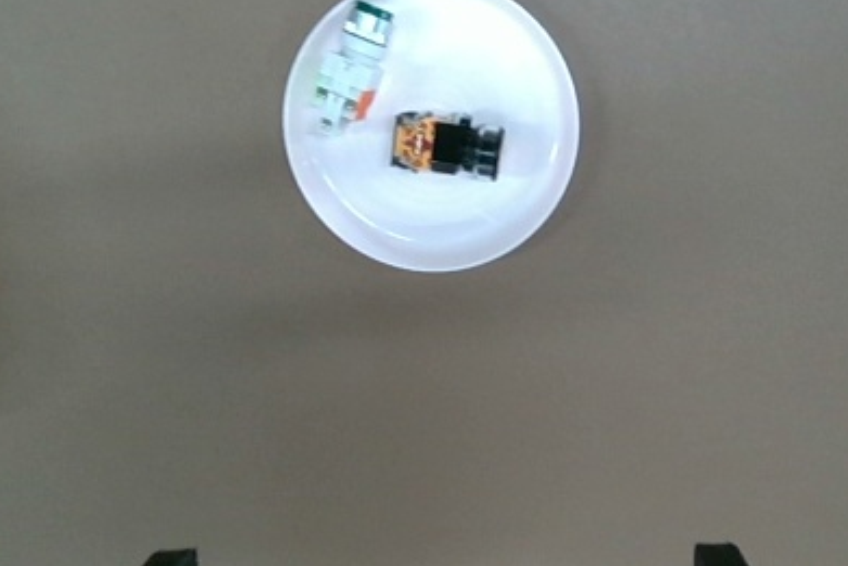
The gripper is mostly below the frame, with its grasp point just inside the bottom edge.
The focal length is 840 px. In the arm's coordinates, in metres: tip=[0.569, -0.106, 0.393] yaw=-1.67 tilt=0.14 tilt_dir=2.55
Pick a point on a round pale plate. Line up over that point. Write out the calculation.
Round pale plate: at (469, 53)
Spot straight below the gripper: (518, 206)
Gap right in the image ≈ -0.030 m
Gap up in the image ≈ 0.097 m
Image right, in the arm's axes = (cos(yaw), sin(yaw)) = (cos(-1.67), sin(-1.67)) = (-0.099, -0.995)
Image up, in the arm's axes = (-sin(yaw), cos(yaw)) = (0.995, -0.099)
Move = gap right × image right + gap up × image up = -0.030 × (-0.099, -0.995) + 0.097 × (0.995, -0.099) = (0.099, 0.020) m
Goal = tip + move = (0.569, -0.106) + (0.099, 0.020) = (0.668, -0.086) m
Length of the move = √(0.099² + 0.020²) = 0.101 m
Lined up to begin with (within 0.02 m)? 0.101 ≥ 0.02, so no
